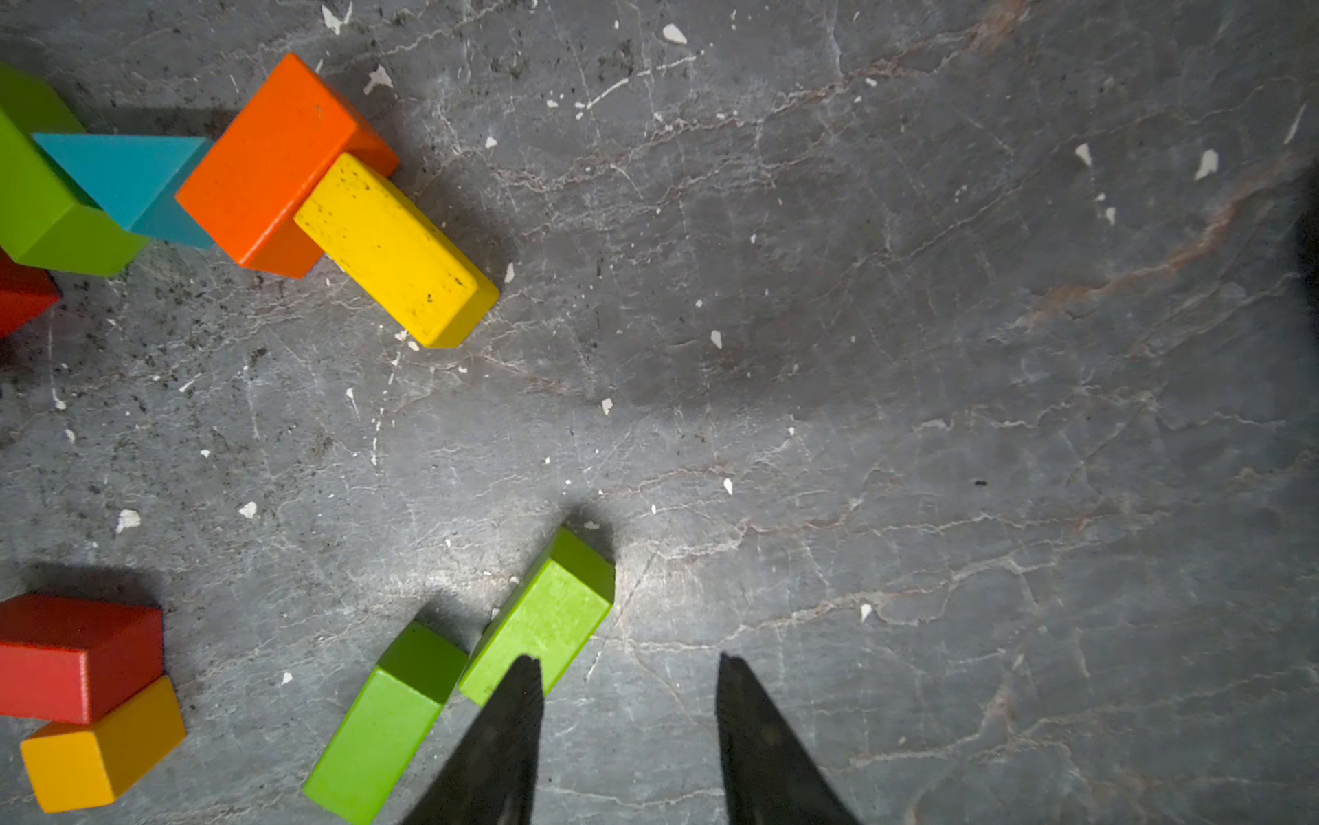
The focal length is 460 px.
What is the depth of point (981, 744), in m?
0.21
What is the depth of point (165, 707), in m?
0.20
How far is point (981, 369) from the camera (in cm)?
18.7
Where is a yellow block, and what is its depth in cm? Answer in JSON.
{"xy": [364, 221], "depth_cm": 15.2}
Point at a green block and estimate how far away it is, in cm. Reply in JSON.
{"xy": [560, 603], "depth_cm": 16.7}
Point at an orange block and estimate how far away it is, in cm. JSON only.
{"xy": [295, 127], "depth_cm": 14.7}
